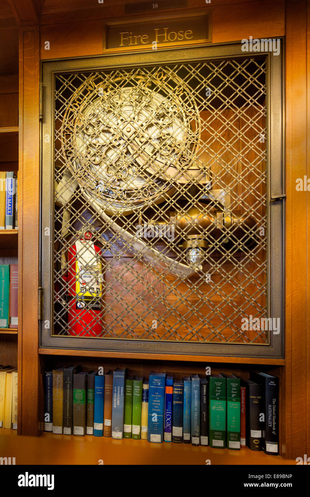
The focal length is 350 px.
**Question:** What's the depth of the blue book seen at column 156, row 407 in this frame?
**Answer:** 117.8 cm

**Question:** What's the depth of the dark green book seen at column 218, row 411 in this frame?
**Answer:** 115.2 cm

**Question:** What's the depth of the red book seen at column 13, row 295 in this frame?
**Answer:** 128.6 cm

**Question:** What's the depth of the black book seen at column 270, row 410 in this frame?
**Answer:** 112.4 cm

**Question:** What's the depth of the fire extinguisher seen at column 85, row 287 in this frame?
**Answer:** 121.9 cm

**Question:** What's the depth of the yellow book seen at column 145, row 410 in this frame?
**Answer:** 119.9 cm

